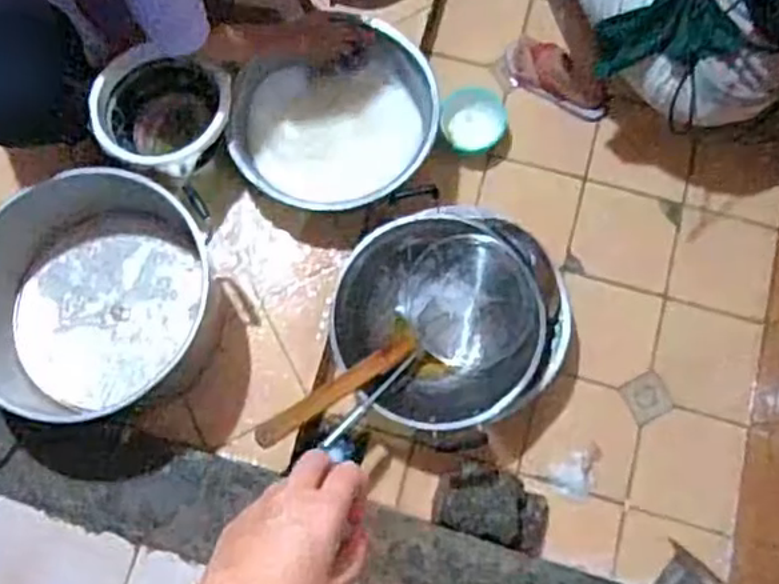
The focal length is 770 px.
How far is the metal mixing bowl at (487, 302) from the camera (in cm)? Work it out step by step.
Opposite edges: (330, 320), (572, 320)
Physical size ≈ 43.3 cm
Size in pixels = 572 − 330 = 242 px
Depth = focal length × physical size ÷ size in pixels = 770 × 43.3 ÷ 242 = 137.8 cm
